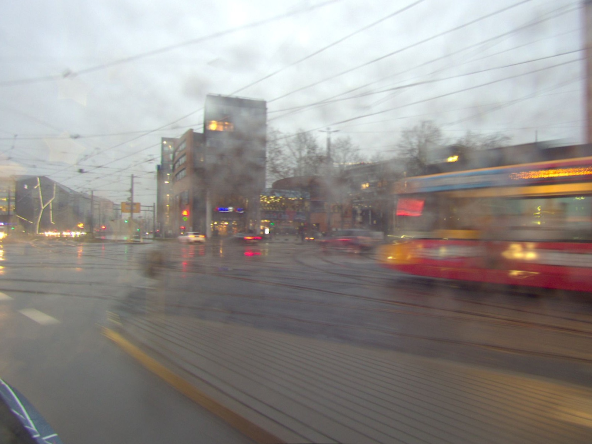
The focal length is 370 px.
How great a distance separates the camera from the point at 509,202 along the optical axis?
8311 millimetres

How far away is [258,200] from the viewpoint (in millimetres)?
55911

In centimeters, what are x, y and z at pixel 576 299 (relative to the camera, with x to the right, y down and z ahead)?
(578, 156, 737)

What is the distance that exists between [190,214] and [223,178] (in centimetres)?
2632

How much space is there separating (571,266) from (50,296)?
11.1 meters

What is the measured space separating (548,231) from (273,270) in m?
8.93

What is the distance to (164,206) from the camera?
7198cm

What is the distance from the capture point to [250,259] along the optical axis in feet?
64.4

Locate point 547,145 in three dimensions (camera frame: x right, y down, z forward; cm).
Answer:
(556, -163, 792)

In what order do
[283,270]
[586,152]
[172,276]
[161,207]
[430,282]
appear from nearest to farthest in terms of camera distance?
[586,152] < [430,282] < [172,276] < [283,270] < [161,207]

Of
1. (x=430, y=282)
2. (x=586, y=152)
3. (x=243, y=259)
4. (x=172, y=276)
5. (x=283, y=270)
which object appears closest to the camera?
(x=586, y=152)

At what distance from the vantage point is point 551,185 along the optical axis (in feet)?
25.0

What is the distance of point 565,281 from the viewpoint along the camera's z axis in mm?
7452

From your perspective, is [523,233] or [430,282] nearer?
[523,233]

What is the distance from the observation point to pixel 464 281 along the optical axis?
917cm

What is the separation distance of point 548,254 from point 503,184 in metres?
1.79

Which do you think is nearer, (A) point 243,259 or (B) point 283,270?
(B) point 283,270

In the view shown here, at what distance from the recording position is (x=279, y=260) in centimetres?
1895

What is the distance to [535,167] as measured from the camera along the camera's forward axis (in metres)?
7.93

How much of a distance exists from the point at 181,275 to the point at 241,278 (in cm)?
218

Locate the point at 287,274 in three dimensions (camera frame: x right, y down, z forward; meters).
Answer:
(-0.28, 1.71, 12.39)

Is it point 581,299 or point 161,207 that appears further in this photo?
point 161,207

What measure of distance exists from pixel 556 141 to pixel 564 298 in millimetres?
3244
